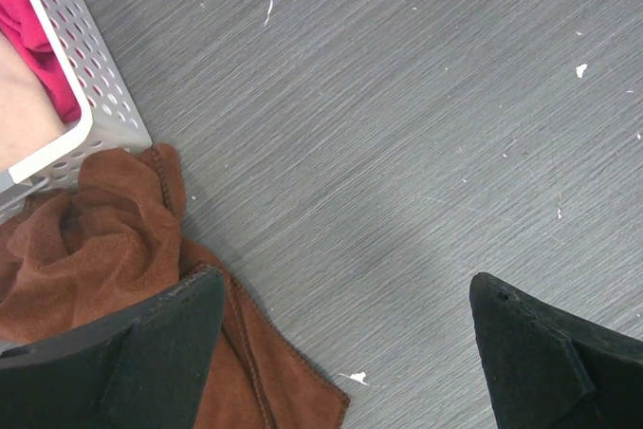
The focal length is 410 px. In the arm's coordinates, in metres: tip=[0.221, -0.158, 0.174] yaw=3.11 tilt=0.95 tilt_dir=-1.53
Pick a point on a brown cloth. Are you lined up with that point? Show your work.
Brown cloth: pixel (91, 251)
Where the gripper would land, going straight down: (370, 265)
Error right in the picture: about -0.171 m
Error up in the picture: about 0.010 m
Picture right, in the arm's axes = (cos(yaw), sin(yaw)) = (cos(3.11), sin(3.11)) = (-1.000, 0.032)
Picture up, in the arm's axes = (-sin(yaw), cos(yaw)) = (-0.032, -1.000)
Move = error right * picture right + error up * picture up = -0.171 * (-1.000, 0.032) + 0.010 * (-0.032, -1.000) = (0.171, -0.015) m
Target = tip + move = (0.221, -0.158) + (0.171, -0.015) = (0.392, -0.173) m
Distance to move = sqrt(0.171^2 + (-0.015)^2) = 0.172 m
Lined up (within 0.02 m)? 0.172 >= 0.02, so no
